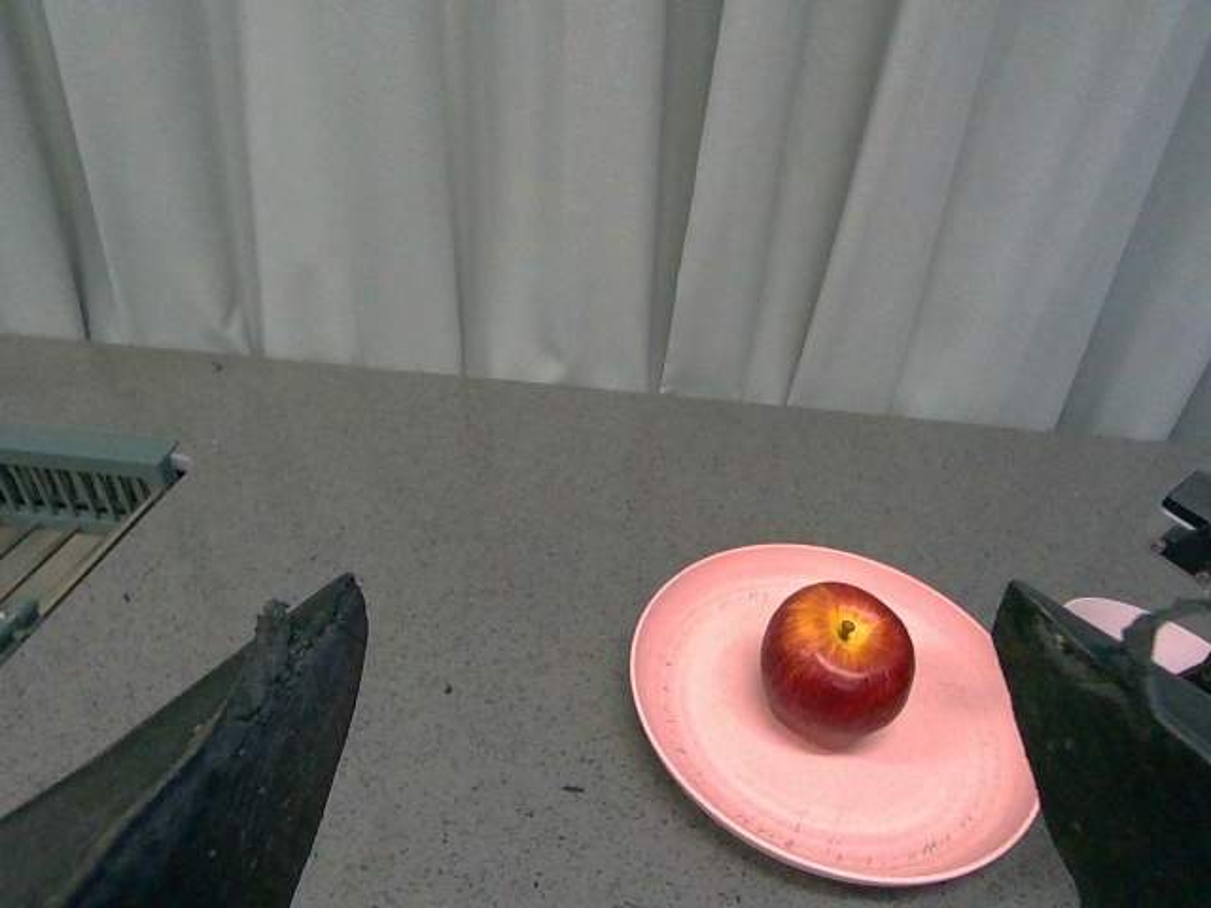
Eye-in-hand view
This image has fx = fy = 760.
the apple near [839, 657], width
7.7cm
What depth does the camera see the plate near [931, 799] at?
39.0cm
Distance of the apple near [839, 657] from the lens?
38.3cm
